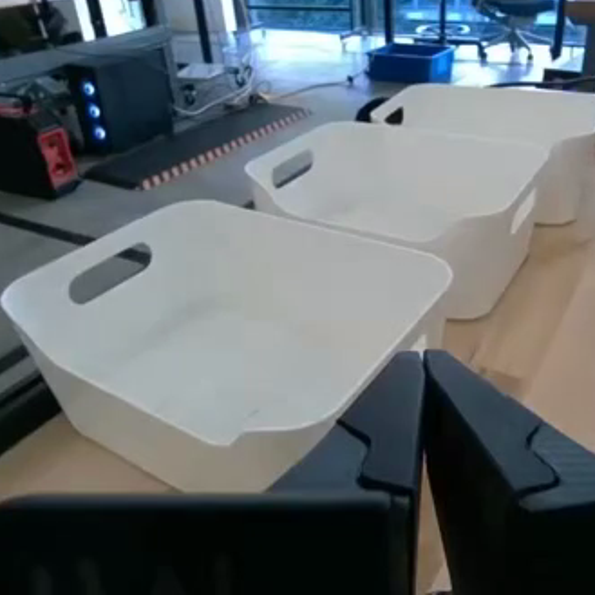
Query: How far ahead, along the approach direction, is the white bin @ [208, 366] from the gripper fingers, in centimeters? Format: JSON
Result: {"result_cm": 21.2}
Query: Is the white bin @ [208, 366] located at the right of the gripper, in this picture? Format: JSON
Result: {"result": false}
